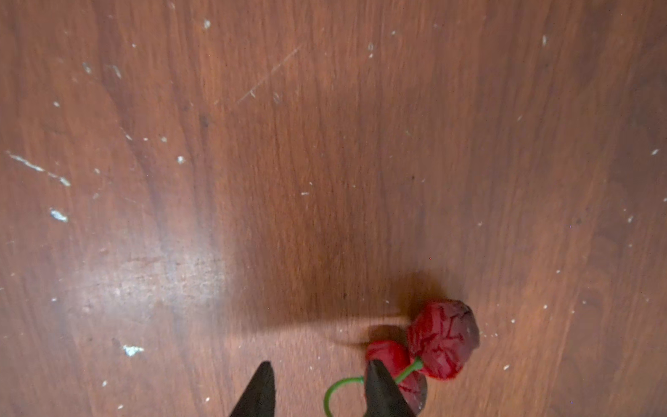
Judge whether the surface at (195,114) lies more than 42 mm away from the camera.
yes
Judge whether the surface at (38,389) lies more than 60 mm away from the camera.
yes
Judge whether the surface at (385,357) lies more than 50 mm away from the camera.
yes
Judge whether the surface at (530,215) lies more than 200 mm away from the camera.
no
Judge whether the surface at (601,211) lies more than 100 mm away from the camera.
yes
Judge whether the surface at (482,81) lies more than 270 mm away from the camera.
no
